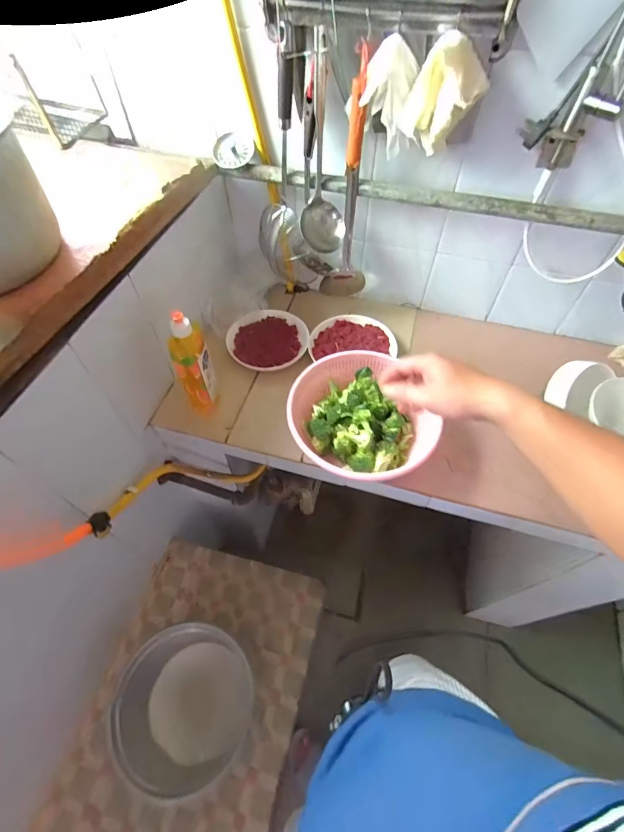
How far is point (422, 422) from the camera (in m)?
0.63
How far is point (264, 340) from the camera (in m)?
0.80
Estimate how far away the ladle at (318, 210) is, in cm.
62.8
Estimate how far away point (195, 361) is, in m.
0.63
